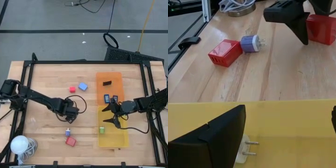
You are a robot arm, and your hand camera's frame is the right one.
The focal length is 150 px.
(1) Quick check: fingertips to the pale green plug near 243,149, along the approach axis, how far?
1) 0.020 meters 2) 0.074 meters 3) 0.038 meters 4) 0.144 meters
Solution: 3) 0.038 meters
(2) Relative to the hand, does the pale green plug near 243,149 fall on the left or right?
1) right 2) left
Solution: 2) left
